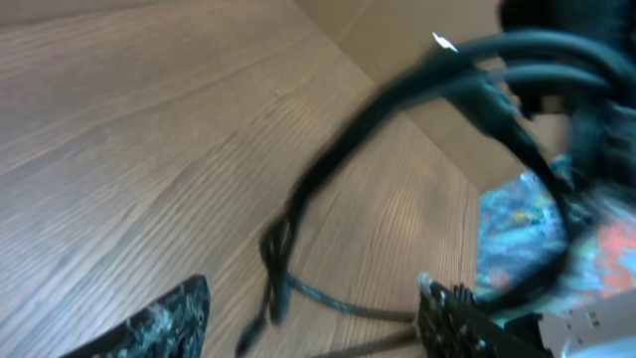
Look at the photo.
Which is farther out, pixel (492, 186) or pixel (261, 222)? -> pixel (492, 186)
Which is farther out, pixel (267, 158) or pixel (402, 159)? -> pixel (402, 159)
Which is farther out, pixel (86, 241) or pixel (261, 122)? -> pixel (261, 122)
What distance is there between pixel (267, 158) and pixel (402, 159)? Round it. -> 37 centimetres
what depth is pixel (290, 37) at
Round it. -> 74 centimetres
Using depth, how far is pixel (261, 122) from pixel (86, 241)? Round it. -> 31 centimetres
